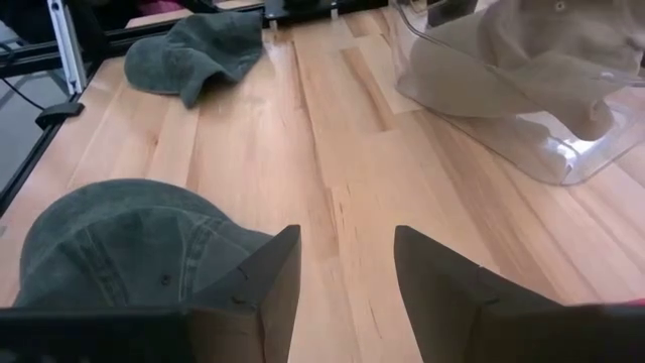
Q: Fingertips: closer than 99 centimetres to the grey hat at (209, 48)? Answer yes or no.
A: Yes
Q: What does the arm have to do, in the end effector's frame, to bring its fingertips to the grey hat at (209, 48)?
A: 16.6 centimetres to the left, 7.1 centimetres up, 39.1 centimetres forward
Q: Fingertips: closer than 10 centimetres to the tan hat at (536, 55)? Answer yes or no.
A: No
